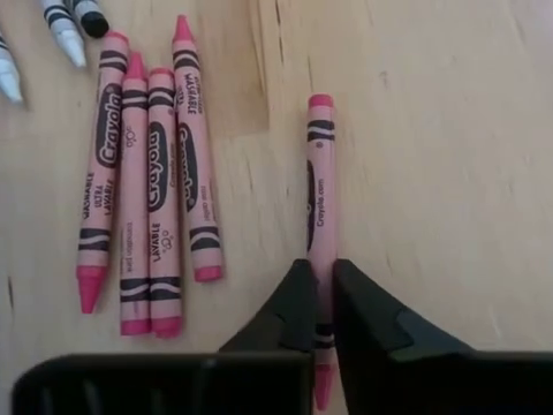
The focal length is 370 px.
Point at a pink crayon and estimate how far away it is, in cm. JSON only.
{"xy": [93, 247], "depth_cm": 11.0}
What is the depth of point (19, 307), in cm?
11.2
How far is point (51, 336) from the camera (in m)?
0.110
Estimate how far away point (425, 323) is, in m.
0.068
